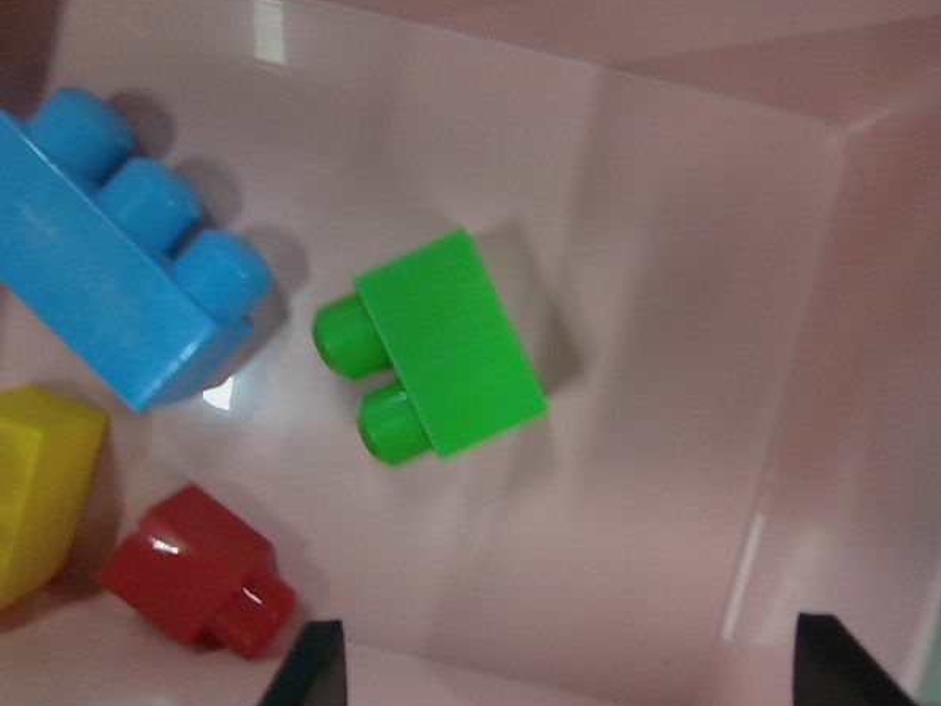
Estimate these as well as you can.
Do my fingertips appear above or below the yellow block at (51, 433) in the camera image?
below
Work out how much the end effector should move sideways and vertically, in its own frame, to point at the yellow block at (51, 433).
left by 15.4 cm / up by 3.0 cm
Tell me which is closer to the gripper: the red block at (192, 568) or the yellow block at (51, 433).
red block
